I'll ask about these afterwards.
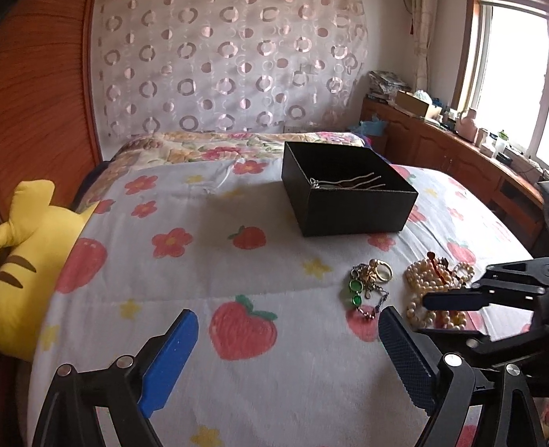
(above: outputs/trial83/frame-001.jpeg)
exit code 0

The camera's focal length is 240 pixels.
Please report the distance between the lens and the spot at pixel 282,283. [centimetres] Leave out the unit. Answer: 19.7
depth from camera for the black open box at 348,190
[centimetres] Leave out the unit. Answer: 21.6
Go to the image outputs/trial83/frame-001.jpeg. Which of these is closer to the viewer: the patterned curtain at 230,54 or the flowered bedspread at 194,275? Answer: flowered bedspread
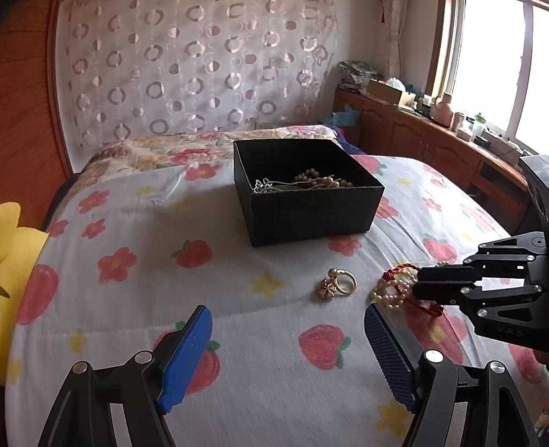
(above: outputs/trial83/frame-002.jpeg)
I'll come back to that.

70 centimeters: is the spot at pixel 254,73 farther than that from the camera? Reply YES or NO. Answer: YES
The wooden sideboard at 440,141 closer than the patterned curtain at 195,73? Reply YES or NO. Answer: YES
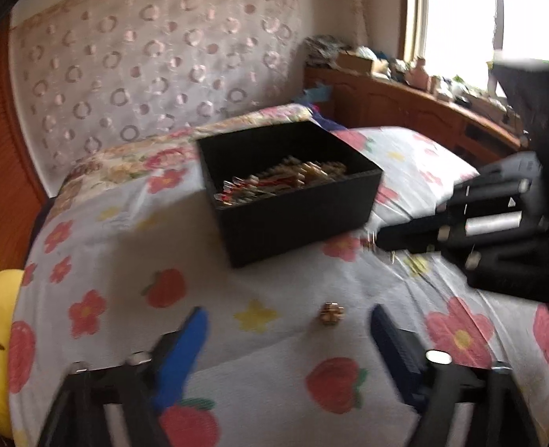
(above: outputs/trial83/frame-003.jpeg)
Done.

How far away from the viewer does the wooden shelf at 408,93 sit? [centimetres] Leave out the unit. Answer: 115.3
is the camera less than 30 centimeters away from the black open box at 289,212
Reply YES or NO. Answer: YES
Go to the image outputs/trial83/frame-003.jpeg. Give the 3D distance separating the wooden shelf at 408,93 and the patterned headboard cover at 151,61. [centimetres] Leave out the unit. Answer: 177.2
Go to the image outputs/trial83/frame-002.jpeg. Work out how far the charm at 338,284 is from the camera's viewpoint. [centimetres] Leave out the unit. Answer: 18.9
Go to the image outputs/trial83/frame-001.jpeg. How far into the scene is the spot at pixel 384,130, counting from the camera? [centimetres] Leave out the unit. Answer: 177.1
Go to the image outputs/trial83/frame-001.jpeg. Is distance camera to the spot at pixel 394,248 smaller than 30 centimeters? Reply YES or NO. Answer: YES
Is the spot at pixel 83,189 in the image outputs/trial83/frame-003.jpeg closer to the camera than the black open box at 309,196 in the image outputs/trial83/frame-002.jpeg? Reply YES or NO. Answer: NO
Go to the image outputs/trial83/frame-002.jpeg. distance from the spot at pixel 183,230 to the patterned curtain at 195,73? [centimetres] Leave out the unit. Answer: 188.6
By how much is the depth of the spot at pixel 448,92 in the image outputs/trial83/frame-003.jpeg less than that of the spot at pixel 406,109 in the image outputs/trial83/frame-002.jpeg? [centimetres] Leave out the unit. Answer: 38.0
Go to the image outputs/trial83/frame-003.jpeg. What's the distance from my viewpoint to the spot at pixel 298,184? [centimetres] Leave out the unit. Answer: 19.4
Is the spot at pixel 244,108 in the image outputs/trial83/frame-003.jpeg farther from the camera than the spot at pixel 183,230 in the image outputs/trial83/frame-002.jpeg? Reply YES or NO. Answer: YES
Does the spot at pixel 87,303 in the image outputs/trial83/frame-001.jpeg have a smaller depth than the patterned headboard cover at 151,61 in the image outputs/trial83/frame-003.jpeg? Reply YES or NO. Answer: YES
